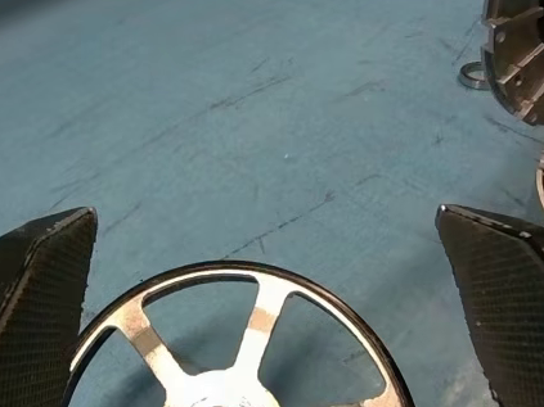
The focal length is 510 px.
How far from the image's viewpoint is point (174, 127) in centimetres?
25.0

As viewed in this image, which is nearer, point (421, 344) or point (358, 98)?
point (421, 344)

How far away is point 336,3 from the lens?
13.01 inches

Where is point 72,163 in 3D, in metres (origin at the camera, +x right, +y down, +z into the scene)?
(-0.097, -0.019, 0.239)

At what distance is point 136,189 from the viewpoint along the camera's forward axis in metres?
0.22

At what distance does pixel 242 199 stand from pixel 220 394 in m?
0.10

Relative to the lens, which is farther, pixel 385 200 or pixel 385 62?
pixel 385 62

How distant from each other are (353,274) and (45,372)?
0.378 ft

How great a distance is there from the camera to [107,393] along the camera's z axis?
152mm

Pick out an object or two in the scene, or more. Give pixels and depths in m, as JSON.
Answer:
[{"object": "spoked rotor", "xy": [232, 397], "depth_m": 0.112}]

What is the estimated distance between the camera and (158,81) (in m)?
0.29

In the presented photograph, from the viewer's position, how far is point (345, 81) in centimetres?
26.0

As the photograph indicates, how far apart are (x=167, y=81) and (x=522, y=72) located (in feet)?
0.65

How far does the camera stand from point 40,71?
32.0cm

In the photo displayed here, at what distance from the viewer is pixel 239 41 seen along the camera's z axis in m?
0.31

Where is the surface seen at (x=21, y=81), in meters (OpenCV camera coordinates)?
(-0.162, -0.079, 0.312)

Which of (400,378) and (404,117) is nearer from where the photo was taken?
(400,378)

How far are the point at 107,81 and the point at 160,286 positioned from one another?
8.11 inches
